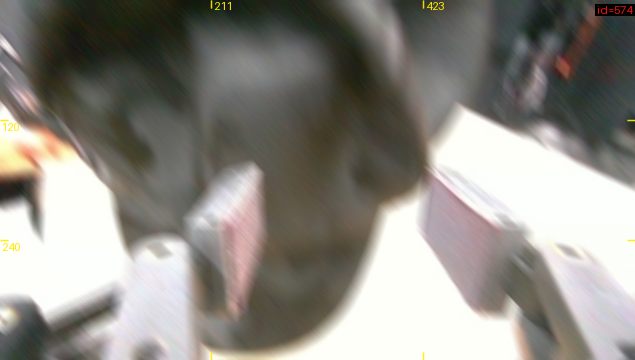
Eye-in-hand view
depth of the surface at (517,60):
1.49 meters
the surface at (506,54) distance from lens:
1.43 meters
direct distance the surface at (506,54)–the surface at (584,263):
1.67 meters
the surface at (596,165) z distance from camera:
1.51 meters
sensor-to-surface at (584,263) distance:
0.06 meters
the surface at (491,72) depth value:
1.49 meters
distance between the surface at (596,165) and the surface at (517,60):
0.61 meters
